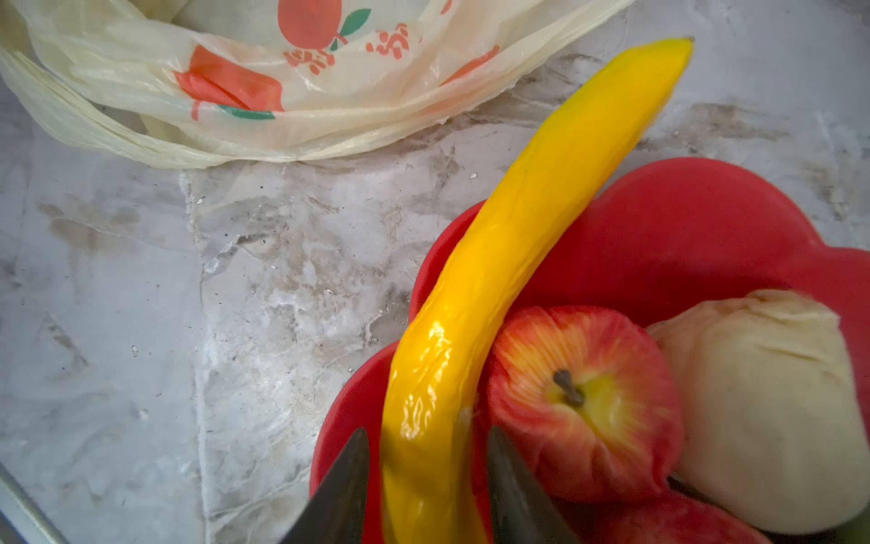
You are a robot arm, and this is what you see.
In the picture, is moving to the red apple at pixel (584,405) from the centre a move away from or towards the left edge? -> away from
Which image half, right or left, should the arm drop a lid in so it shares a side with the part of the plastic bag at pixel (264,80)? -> left
